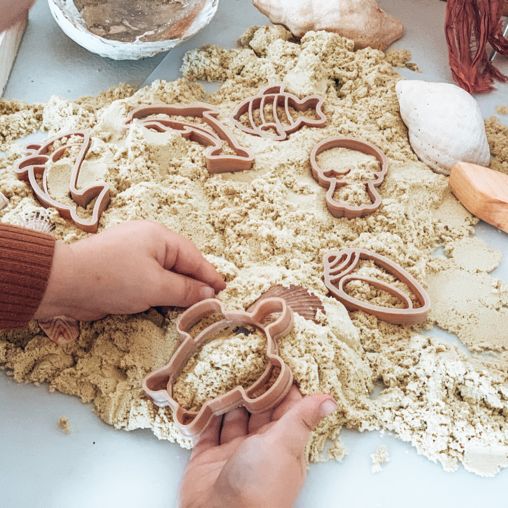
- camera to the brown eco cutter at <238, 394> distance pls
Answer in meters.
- 0.36 meters or so.
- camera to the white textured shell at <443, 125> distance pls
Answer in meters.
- 0.46 meters or so.
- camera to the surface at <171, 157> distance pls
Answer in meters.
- 0.45 meters or so.
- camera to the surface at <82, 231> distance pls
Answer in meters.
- 0.42 meters or so.
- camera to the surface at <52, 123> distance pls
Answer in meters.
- 0.48 meters or so.
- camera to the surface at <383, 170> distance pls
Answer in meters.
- 0.46 meters or so.
